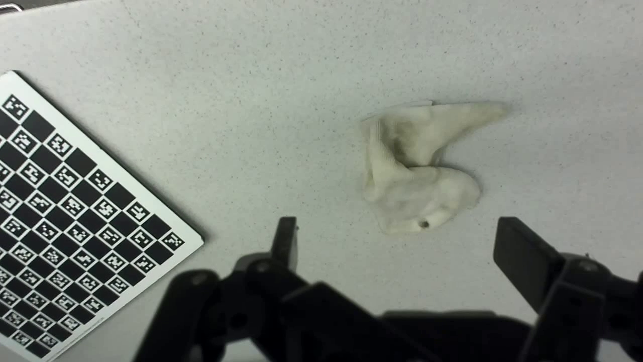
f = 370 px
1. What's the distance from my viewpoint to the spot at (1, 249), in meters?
0.532 m
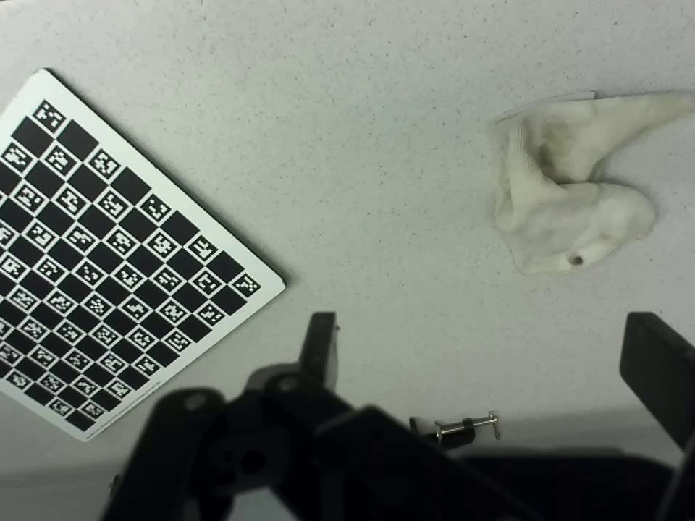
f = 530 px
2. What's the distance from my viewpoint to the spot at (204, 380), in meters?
0.702 m
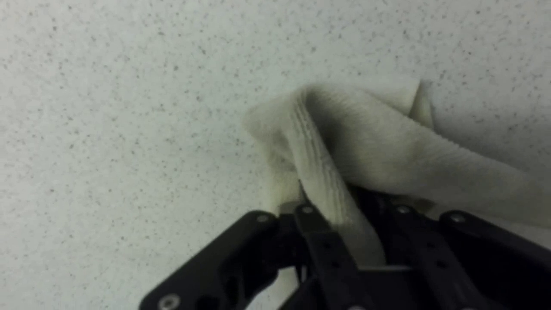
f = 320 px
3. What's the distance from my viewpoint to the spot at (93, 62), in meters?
0.172 m
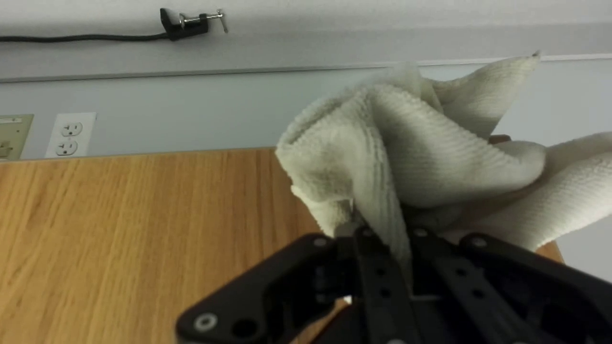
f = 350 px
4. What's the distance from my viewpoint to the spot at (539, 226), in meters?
0.134 m
